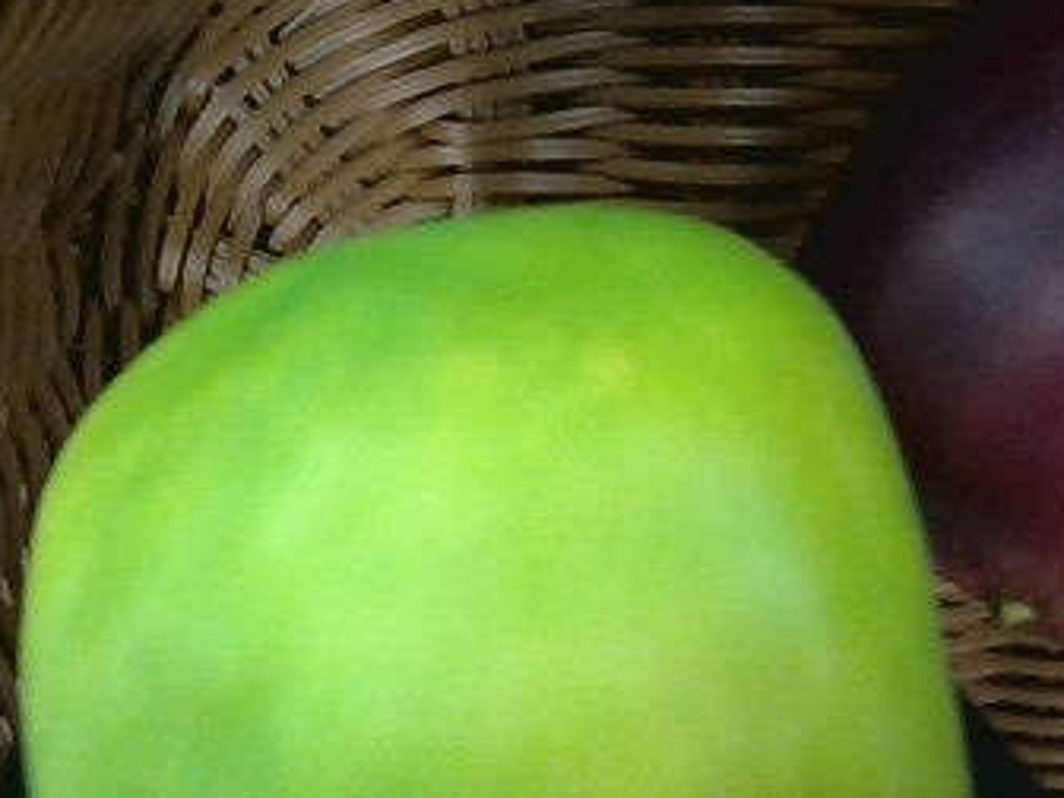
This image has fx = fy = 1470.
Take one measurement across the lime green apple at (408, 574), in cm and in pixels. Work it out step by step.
Real size: about 7.9 cm
Edge pixels: (30, 574), (929, 574)
Size in the image = 929 - 30 = 899 px
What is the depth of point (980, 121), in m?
0.166
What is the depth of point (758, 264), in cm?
13.7
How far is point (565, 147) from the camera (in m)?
0.211
